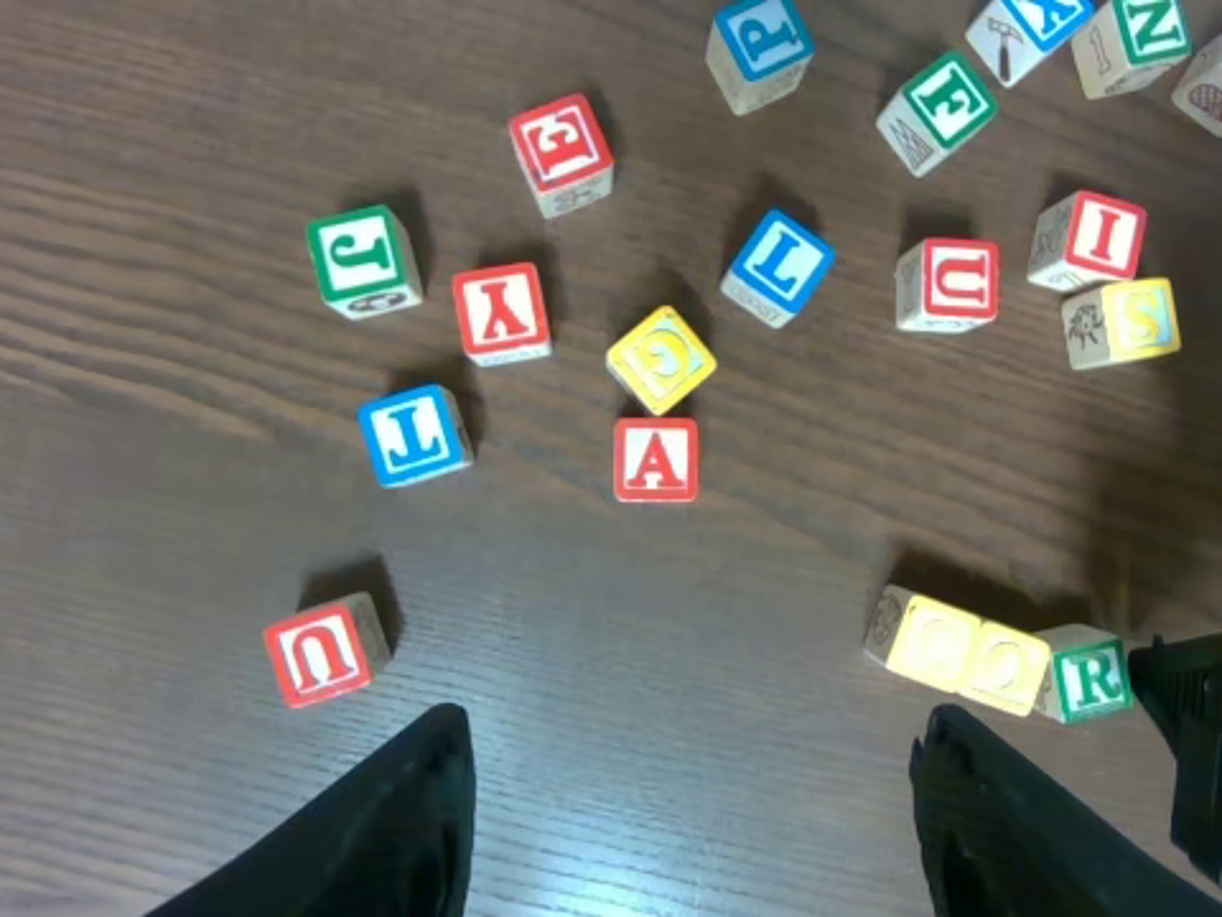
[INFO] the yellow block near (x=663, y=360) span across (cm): 3.1
